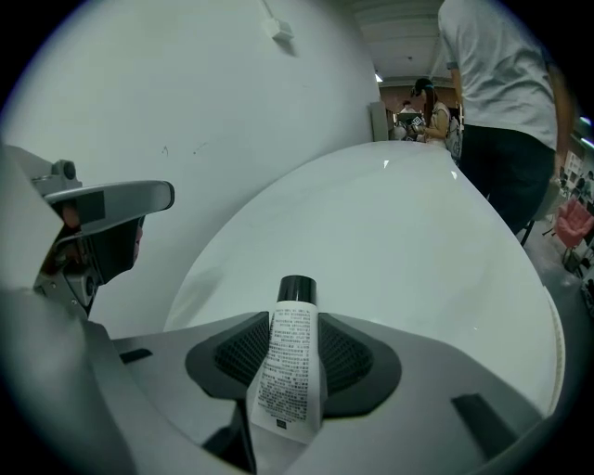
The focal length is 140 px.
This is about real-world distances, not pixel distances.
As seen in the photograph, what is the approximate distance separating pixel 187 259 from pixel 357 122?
139.8cm

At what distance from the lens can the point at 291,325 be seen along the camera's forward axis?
93mm

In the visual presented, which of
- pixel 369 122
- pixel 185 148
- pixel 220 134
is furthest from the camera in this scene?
pixel 369 122

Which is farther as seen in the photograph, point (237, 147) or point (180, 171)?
point (237, 147)

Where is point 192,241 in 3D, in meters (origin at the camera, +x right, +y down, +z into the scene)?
(-0.278, -0.005, 0.337)

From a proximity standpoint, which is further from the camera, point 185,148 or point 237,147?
point 237,147

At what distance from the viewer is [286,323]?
9.4 cm

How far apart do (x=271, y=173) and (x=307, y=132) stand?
0.309 meters

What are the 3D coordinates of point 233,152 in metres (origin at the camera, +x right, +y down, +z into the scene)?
(-0.183, -0.274, 0.361)

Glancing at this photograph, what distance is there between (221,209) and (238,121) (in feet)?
0.946

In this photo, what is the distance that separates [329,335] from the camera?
0.081m

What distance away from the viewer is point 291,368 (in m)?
0.074

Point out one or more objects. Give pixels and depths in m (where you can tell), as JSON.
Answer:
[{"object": "white table", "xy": [407, 242]}, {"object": "tube", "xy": [289, 370], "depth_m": 0.073}]

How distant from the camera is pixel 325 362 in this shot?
0.080 meters

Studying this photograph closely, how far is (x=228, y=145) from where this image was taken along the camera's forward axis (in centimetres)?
34.4

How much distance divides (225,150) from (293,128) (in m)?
0.326

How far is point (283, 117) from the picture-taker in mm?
444

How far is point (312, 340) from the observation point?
0.090 metres
